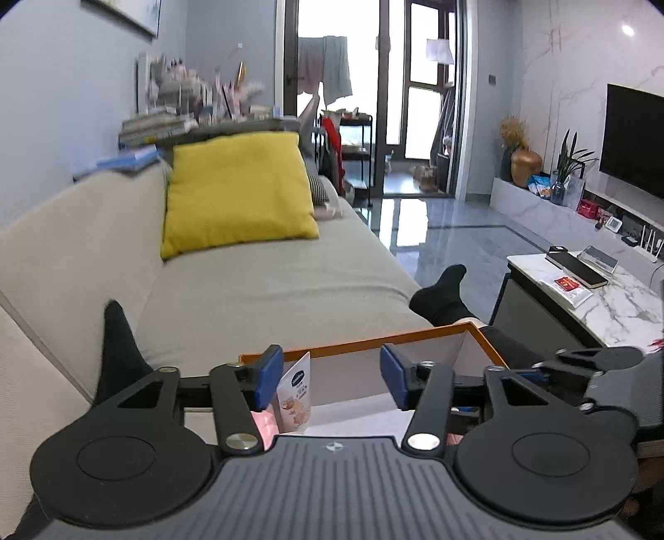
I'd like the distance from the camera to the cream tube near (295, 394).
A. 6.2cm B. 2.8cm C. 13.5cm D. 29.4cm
D. 29.4cm
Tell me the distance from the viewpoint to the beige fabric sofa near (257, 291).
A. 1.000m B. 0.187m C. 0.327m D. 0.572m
D. 0.572m
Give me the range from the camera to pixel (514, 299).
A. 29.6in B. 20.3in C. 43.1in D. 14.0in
A. 29.6in
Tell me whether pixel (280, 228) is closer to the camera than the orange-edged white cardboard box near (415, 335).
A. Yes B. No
B. No
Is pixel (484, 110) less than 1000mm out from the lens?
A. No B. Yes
A. No
